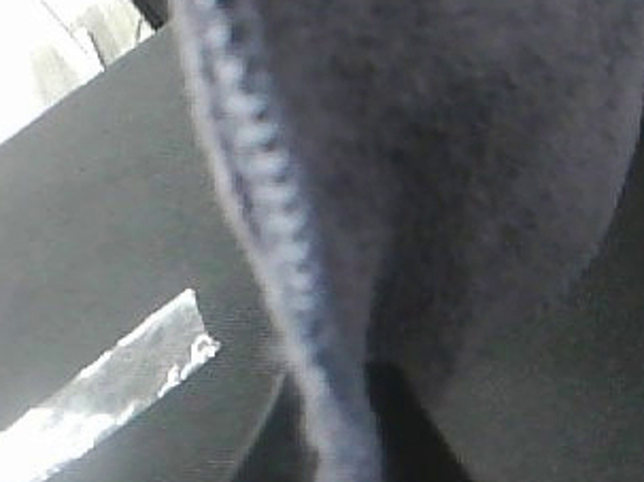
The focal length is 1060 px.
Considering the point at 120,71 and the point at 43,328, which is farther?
the point at 120,71

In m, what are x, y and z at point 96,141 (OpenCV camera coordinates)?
(-0.145, -0.064, 0.684)

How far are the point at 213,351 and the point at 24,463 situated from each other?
0.340ft

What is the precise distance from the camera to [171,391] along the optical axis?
0.477m

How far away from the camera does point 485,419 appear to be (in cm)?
37.3

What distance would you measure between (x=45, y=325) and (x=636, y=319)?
324 mm

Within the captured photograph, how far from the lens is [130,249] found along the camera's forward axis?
0.574 meters

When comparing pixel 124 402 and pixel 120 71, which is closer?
pixel 124 402

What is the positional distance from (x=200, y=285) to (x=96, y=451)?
0.091 meters

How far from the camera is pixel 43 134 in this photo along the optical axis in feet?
2.410

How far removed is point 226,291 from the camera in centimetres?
50.3

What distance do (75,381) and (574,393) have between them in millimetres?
260

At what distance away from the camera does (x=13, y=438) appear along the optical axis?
51.7 centimetres

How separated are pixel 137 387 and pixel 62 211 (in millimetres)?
188

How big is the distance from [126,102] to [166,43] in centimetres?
6.1

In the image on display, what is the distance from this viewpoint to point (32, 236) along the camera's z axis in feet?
2.104

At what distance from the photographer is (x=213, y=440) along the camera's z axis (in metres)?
0.442

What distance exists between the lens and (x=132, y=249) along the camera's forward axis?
0.573 m

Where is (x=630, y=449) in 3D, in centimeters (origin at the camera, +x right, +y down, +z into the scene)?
(9.6, 6.5, 33.6)

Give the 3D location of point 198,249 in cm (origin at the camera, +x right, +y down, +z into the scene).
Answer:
(-6.2, 0.4, 54.0)
